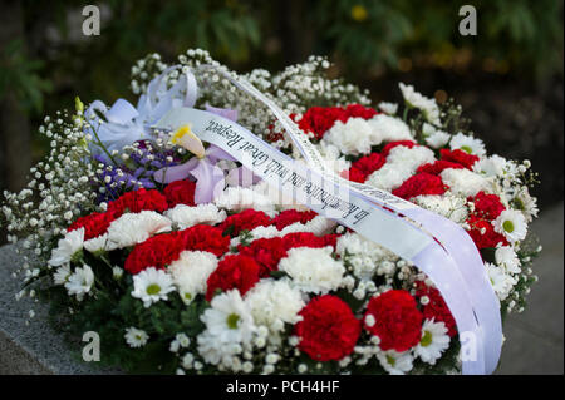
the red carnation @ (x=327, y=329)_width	5.8 cm.
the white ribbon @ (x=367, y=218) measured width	4.8 cm.
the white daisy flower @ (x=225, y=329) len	6.8 cm.
